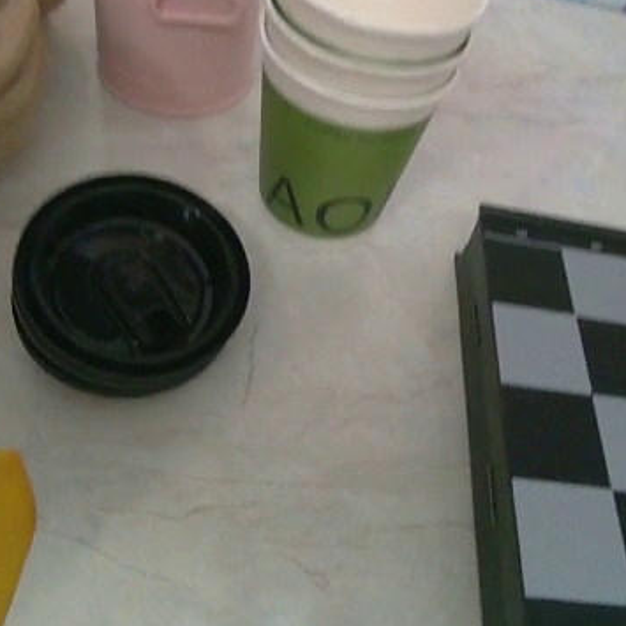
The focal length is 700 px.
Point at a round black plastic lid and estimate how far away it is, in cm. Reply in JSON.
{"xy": [131, 274], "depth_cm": 28.9}
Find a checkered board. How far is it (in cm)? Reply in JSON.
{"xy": [625, 357], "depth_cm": 30.3}
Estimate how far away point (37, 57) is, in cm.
31.6
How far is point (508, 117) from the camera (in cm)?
47.3
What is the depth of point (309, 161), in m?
0.303
